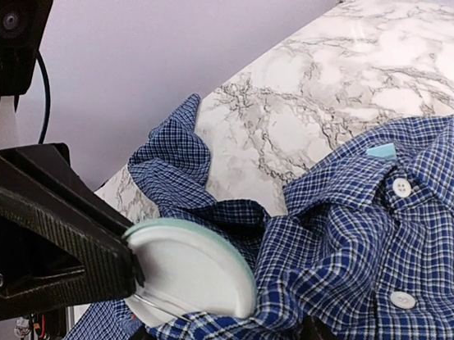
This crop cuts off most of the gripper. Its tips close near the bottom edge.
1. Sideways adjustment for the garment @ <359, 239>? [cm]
right 5.8
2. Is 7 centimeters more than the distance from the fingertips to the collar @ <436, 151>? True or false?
false
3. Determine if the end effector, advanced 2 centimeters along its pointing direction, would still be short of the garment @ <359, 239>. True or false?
true
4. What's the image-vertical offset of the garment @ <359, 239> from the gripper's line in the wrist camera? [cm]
up 2.1
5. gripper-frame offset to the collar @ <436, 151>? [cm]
right 12.4, up 5.2, forward 6.8
